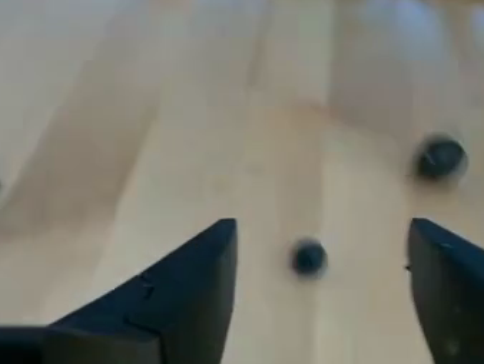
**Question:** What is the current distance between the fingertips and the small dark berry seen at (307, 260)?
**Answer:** About 96 millimetres.

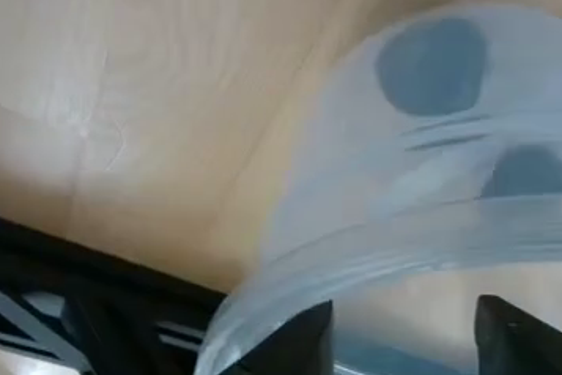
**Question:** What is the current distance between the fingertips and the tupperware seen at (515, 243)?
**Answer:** About 45 millimetres.

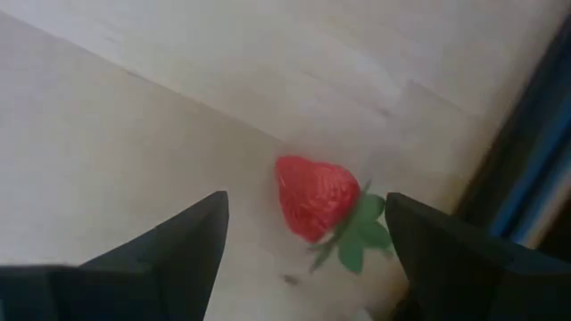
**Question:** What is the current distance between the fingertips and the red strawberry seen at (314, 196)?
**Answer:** About 13 millimetres.

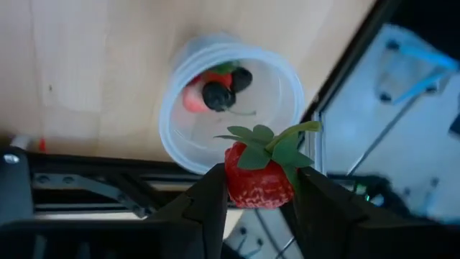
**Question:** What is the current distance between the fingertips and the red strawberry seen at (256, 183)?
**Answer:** About 20 millimetres.

